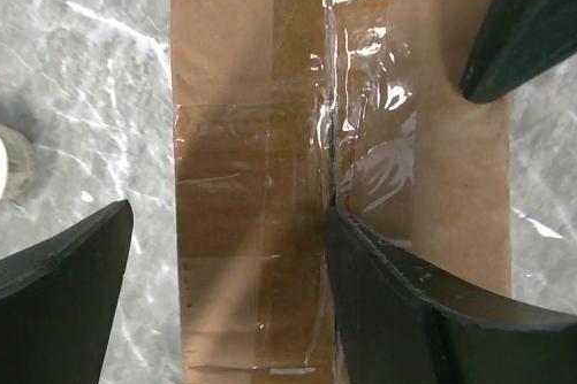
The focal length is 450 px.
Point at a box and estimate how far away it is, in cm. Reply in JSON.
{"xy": [324, 31], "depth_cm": 13.6}
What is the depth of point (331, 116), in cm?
13.7
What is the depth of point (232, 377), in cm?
14.8
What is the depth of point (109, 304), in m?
0.13
